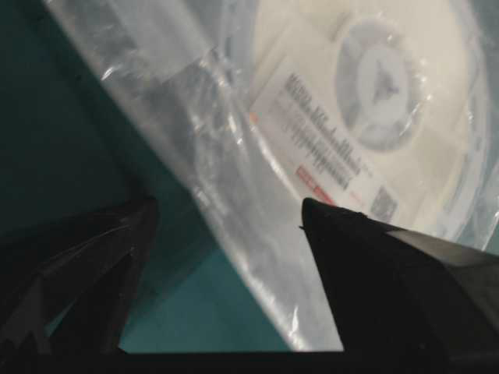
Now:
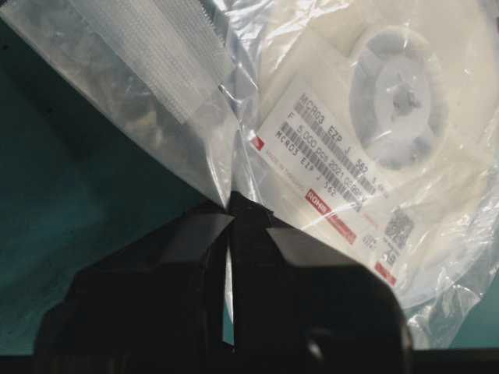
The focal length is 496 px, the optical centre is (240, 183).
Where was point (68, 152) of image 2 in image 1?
[83, 116]
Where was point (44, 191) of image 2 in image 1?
[62, 151]
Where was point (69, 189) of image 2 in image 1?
[83, 150]
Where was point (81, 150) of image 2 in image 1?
[94, 115]
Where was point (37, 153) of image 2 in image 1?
[55, 115]
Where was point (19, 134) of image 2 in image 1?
[39, 96]
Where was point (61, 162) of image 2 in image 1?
[77, 125]
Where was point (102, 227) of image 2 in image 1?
[114, 187]
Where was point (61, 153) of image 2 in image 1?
[76, 116]
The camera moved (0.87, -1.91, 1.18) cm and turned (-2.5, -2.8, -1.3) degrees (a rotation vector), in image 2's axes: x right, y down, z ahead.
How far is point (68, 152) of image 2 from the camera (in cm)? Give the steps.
In image 1: (83, 116)
Lens distortion: small
With the camera's turn undone = (83, 116) rotated by (2.5, 2.8, 1.3) degrees = (110, 92)
Disparity in y = 92 - 152 = -60 px
Pixels from centre = 92 - 183 = -91 px
Depth = (focal length × move down - pixels from centre × move ahead) / disparity = (496 × (-1.91) - (-91) × 1.18) / (-60) = (-947.36 - (-107.38)) / (-60) = -839.98 / (-60) = 14.0 cm
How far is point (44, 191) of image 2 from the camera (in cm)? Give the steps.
In image 1: (62, 151)
Lens distortion: small
With the camera's turn undone = (62, 151) rotated by (2.5, 2.8, 1.3) degrees = (89, 126)
Disparity in y = 126 - 191 = -65 px
Pixels from centre = 126 - 183 = -57 px
Depth = (focal length × move down - pixels from centre × move ahead) / disparity = (496 × (-1.91) - (-57) × 1.18) / (-65) = (-947.36 - (-67.26)) / (-65) = -880.1 / (-65) = 13.5 cm
